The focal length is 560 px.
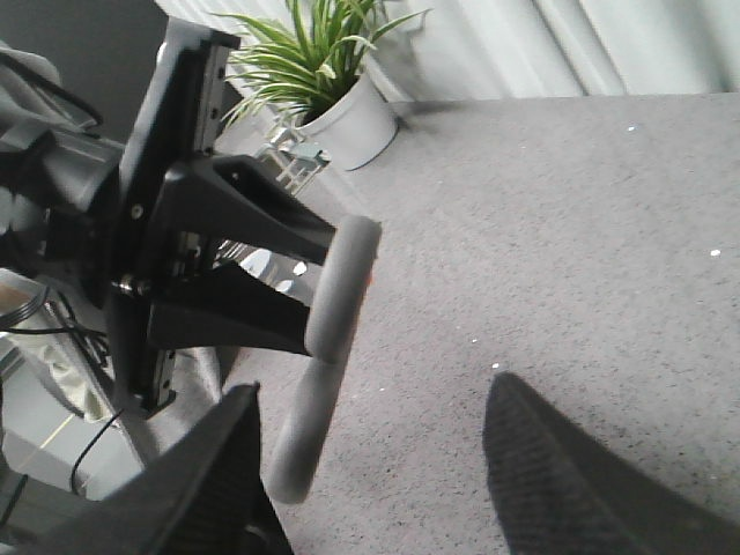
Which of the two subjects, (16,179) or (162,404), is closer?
(16,179)

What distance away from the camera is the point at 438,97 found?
103.8 cm

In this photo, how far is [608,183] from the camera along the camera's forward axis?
0.61m

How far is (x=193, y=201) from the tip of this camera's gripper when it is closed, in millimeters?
138

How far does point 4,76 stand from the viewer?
232mm

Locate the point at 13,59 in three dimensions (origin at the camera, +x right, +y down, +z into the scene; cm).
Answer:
(-15.2, -8.6, 24.0)

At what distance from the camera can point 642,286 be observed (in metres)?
0.49

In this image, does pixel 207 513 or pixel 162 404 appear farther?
pixel 162 404

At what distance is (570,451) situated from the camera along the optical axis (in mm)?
82

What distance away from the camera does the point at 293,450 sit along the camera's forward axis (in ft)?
0.49

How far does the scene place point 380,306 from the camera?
723 mm

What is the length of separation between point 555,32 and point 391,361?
44.9cm

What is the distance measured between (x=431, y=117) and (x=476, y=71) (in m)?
0.18

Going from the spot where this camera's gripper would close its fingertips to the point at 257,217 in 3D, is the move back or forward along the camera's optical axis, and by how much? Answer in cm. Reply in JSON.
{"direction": "forward", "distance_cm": 10.6}

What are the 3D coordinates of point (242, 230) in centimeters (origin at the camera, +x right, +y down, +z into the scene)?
(-5.3, -1.4, 22.5)

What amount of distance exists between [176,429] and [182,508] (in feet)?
2.76

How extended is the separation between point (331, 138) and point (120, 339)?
2.865 feet

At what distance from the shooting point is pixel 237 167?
0.24m

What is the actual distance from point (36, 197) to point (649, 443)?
1.287 feet

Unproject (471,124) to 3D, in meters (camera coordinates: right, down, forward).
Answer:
(0.159, -0.232, 0.934)

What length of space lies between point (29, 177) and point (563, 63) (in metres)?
0.68

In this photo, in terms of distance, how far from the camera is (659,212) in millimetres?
535

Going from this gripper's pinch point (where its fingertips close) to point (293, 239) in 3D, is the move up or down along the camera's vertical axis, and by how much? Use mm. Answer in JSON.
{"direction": "up", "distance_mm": 42}

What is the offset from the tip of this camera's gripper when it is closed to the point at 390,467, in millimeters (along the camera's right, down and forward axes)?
(14, 156, 409)

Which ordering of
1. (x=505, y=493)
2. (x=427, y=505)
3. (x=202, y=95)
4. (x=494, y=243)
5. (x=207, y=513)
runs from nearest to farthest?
(x=207, y=513)
(x=505, y=493)
(x=202, y=95)
(x=427, y=505)
(x=494, y=243)

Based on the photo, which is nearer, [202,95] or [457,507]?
[202,95]

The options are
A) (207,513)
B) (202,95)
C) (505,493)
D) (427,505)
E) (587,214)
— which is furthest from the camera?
(587,214)
